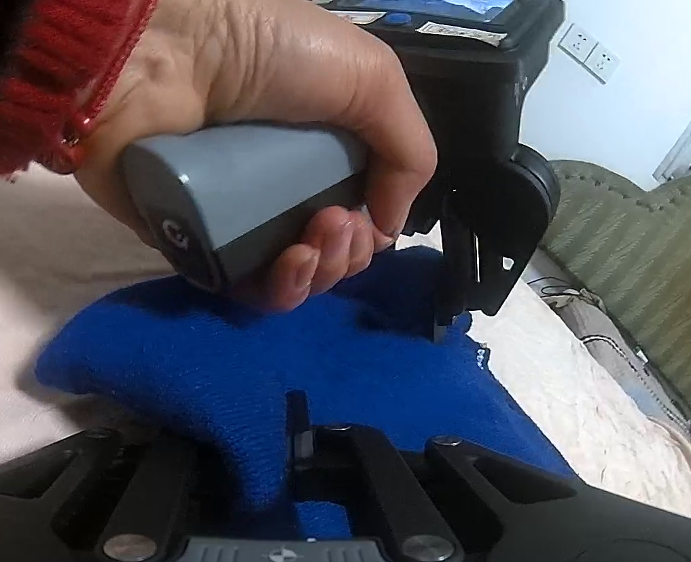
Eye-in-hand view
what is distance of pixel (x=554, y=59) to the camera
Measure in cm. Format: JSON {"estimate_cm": 124.7}
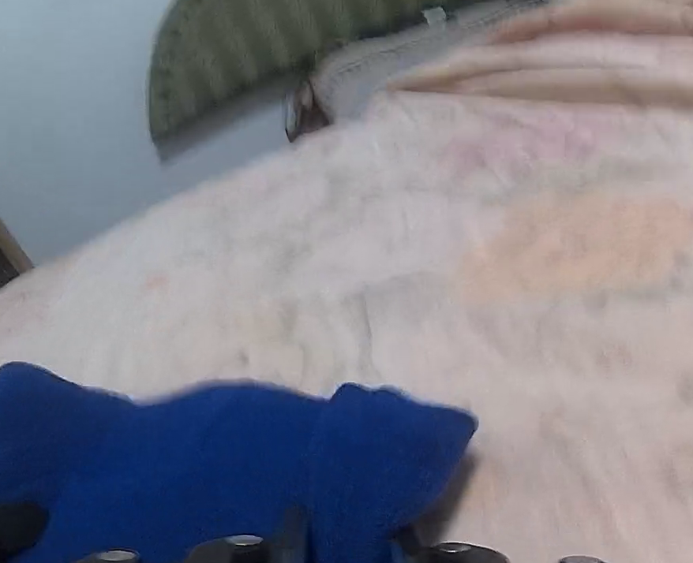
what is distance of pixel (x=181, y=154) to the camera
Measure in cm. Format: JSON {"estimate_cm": 136.8}
